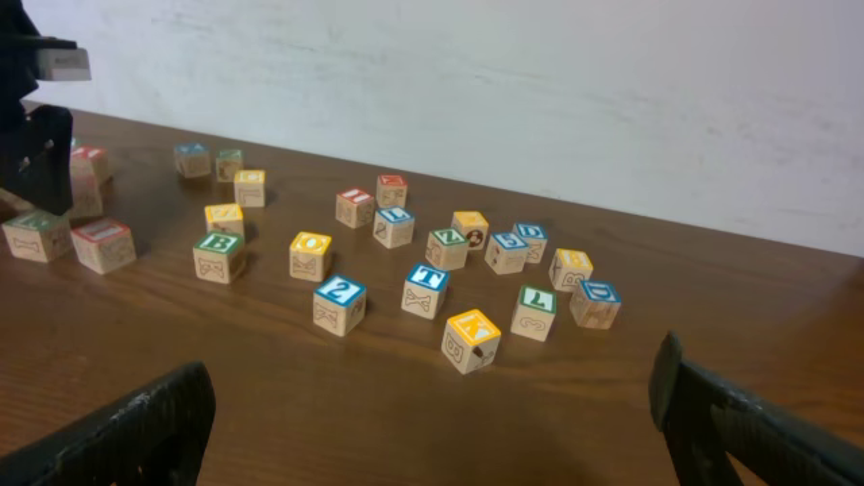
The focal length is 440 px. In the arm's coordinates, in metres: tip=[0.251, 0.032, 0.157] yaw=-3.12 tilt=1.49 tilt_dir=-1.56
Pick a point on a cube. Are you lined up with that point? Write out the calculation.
Cube: pixel (424, 292)
Going straight down, the gripper lands: below the picture
Gap right in the picture ≈ 0.013 m
Gap up in the picture ≈ 0.221 m
Picture right, in the arm's axes = (cos(yaw), sin(yaw)) = (cos(-3.12), sin(-3.12)) = (-1.000, -0.022)
Picture up, in the arm's axes = (-sin(yaw), cos(yaw)) = (0.022, -1.000)
Move = gap right × picture right + gap up × picture up = 0.013 × (-1.000, -0.022) + 0.221 × (0.022, -1.000) = (-0.008, -0.221) m
Goal = tip + move = (0.251, 0.032) + (-0.008, -0.221) = (0.243, -0.189) m
Distance to move = √((-0.008)² + (-0.221)²) = 0.221 m
Lined up (within 0.02 m)? 0.221 ≥ 0.02, so no
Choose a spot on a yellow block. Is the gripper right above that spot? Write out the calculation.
Yellow block: pixel (473, 324)
Going straight down, the gripper lands: below the picture
Gap right in the picture ≈ 0.048 m
Gap up in the picture ≈ 0.181 m
Picture right, in the arm's axes = (cos(yaw), sin(yaw)) = (cos(-3.12), sin(-3.12)) = (-1.000, -0.022)
Picture up, in the arm's axes = (-sin(yaw), cos(yaw)) = (0.022, -1.000)
Move = gap right × picture right + gap up × picture up = 0.048 × (-1.000, -0.022) + 0.181 × (0.022, -1.000) = (-0.044, -0.182) m
Goal = tip + move = (0.251, 0.032) + (-0.044, -0.182) = (0.207, -0.150) m
Distance to move = √((-0.044)² + (-0.182)²) = 0.187 m
Lined up (within 0.02 m)? 0.187 ≥ 0.02, so no
